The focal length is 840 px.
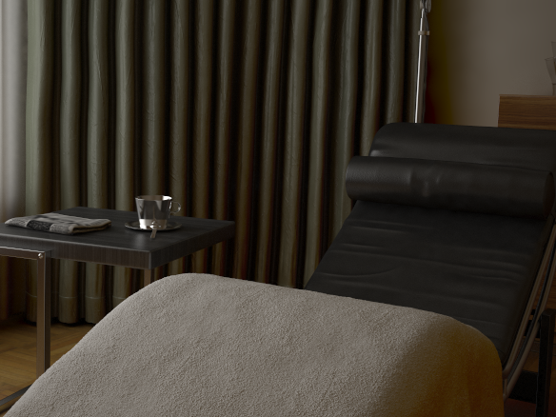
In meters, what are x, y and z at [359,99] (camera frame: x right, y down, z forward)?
(0.32, -0.43, 3.32)

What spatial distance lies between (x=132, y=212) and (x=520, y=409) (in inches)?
49.2

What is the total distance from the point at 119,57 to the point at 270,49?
587 mm

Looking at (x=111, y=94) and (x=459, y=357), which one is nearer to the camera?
(x=459, y=357)

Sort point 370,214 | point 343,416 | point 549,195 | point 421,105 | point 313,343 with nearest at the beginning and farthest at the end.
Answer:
point 343,416 < point 313,343 < point 549,195 < point 370,214 < point 421,105

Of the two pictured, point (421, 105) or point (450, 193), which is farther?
point (421, 105)

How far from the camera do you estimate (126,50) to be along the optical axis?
9.67 ft

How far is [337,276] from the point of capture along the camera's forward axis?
7.43 ft

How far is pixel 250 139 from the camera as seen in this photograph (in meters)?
3.21

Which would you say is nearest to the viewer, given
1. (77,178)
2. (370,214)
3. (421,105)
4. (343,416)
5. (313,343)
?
(343,416)

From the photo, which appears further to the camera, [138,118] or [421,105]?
[138,118]

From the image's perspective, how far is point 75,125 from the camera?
9.73 ft

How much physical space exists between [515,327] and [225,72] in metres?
1.55

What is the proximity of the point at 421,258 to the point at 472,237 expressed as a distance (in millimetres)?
154

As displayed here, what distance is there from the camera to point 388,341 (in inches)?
53.9

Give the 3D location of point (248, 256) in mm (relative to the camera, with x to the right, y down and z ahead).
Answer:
(-118, 193, 3388)

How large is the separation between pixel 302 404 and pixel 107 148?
1.93 metres

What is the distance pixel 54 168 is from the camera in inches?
120

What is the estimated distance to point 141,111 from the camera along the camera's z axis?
3.05 meters

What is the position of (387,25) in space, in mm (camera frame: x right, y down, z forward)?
(424, -715, 3277)

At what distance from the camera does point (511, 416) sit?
94.7 inches

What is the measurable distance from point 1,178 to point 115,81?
0.53 meters

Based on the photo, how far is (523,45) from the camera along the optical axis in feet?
10.9
